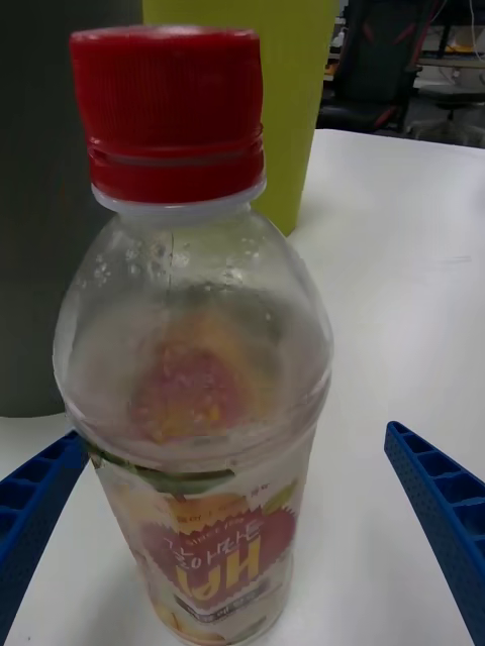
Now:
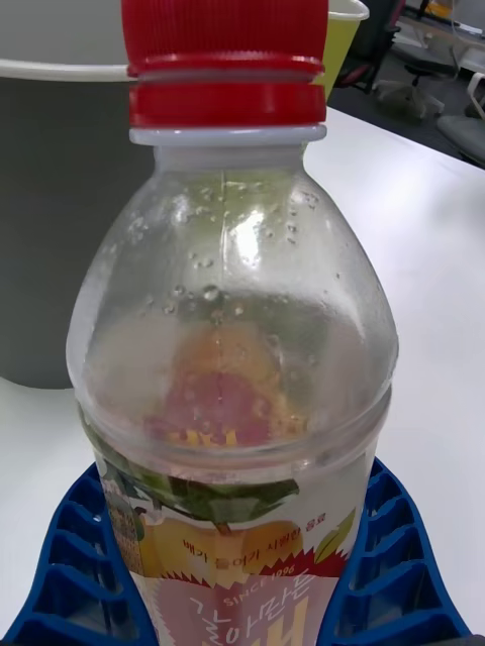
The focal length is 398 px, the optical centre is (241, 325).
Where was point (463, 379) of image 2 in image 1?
out of view
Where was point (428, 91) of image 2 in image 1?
[466, 121]
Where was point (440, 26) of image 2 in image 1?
[464, 58]
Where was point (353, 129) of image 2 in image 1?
[376, 144]
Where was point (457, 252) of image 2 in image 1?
out of view
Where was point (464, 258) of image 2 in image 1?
out of view
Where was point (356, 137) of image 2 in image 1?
[380, 150]
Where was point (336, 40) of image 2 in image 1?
[311, 11]
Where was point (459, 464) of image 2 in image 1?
out of view
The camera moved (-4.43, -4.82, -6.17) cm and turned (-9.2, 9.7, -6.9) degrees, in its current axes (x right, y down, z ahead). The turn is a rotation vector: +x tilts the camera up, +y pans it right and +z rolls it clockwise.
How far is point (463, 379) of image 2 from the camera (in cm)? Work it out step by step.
Same point in image 1: out of view, so can't triangulate
Estimated depth ~ 39.2 cm
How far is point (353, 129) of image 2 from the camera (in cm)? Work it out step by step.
Same point in image 1: (376, 144)
Lens distortion: small
Without the rotation = (376, 144) rotated by (9.2, -9.7, 6.9) degrees = (338, 86)
Disparity in y = 86 - 129 = -43 px
Pixels from centre = 86 - 325 = -239 px
Depth = (focal length * move down - pixels from centre * move ahead) / disparity = (398 * (-4.82) - (-239) * (-6.17)) / (-43) = (-1918.36 - 1474.63) / (-43) = -3392.99 / (-43) = 78.9 cm
